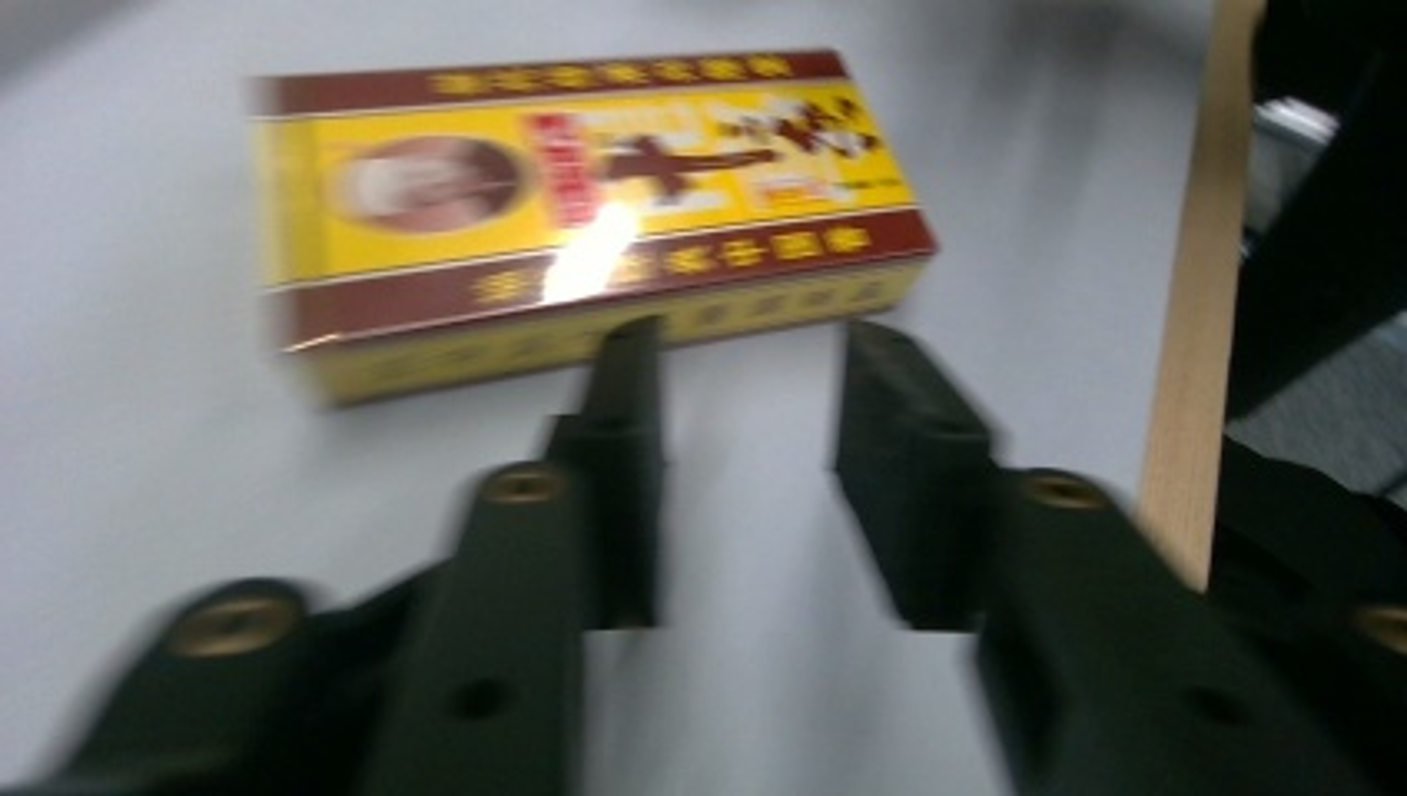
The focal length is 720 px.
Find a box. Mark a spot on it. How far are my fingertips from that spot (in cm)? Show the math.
Where the fingertips would meet: pixel (767, 411), depth ≈ 11.2 cm
Box: pixel (516, 207), depth ≈ 12.9 cm
Forward = object depth - fingertip depth = 12.9 - 11.2 = 1.7 cm
Right of the fingertips ≈ -4.3 cm
Down from the fingertips ≈ -3.6 cm
Straight-line distance = √(forward² + right² + down²) = √(1.7² + (-4.3)² + (-3.6)²) = 5.9 cm
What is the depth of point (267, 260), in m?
0.14
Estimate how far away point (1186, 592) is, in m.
0.06
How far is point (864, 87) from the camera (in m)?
0.20
